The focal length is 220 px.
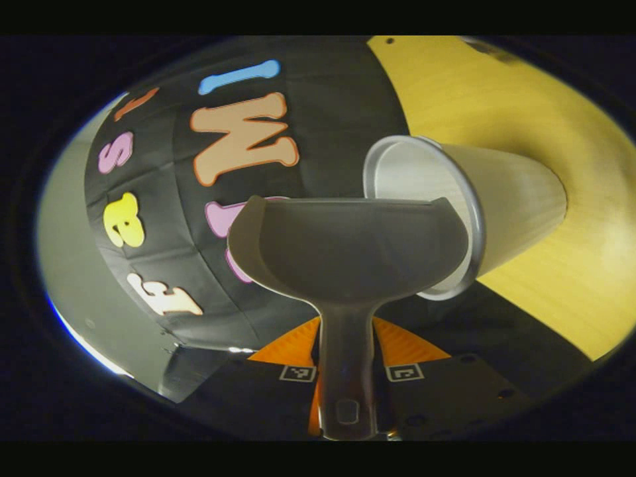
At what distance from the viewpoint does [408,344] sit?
91 millimetres

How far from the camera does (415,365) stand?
0.210 ft

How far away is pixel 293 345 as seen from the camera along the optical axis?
100 mm

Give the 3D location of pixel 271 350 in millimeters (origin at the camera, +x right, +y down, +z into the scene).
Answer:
(-27, 66, 94)

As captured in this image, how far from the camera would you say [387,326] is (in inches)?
4.49

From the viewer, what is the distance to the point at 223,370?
0.214ft

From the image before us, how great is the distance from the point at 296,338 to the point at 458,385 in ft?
0.291

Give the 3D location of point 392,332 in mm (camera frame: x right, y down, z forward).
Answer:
(42, 63, 105)

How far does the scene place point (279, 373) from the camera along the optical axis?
0.222 feet

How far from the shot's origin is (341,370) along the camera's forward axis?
0.079 metres

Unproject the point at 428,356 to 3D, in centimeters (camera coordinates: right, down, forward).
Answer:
(5.2, 6.6, 7.7)

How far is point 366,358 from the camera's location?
0.082 meters

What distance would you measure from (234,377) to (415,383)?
7.0 centimetres

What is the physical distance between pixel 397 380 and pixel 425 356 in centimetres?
3.1

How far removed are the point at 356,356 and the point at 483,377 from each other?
60 mm

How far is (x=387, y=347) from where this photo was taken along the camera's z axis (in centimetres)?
9.0

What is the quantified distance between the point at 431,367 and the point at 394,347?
3.0cm
